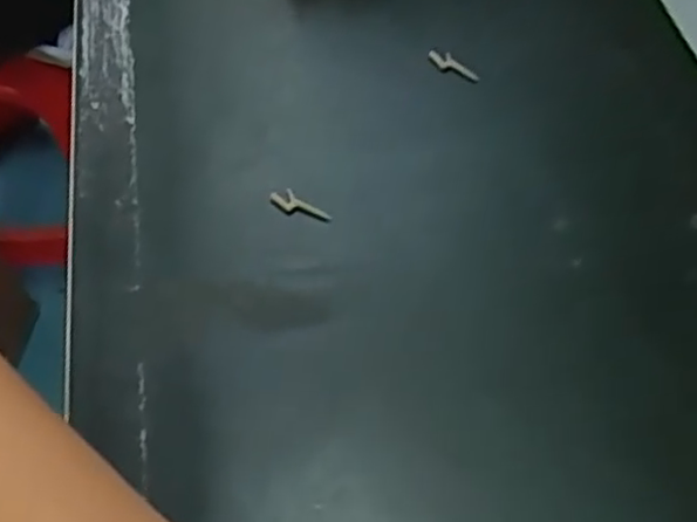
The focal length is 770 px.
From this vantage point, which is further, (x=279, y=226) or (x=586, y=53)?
(x=586, y=53)

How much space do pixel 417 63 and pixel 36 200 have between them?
113.0cm

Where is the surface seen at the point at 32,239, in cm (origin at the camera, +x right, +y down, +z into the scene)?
(-44.8, -3.1, 107.1)

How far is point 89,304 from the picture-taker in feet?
1.02

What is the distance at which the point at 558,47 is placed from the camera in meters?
0.40

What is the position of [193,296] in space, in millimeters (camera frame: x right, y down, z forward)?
(-64, 15, 315)

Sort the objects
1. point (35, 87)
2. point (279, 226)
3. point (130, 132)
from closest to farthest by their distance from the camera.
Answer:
1. point (279, 226)
2. point (130, 132)
3. point (35, 87)

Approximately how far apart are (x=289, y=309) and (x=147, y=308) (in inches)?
2.29

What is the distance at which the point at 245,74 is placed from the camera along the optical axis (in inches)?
15.63

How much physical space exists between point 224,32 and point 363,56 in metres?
0.08

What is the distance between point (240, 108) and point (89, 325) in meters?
0.14

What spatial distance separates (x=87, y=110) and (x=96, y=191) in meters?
0.06

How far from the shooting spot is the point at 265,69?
39.9 centimetres

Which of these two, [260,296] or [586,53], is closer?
[260,296]

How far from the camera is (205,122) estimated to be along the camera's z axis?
38.1 cm

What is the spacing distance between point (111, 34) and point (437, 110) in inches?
7.07

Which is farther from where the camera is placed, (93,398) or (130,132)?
(130,132)

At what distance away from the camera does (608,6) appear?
1.357 feet

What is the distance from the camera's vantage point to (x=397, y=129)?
0.38 m

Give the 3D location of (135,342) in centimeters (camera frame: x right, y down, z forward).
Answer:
(-8.5, 3.3, 30.4)

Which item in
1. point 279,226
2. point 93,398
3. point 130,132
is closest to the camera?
point 93,398

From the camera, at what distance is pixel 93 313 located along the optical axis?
0.31m

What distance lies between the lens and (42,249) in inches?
41.84
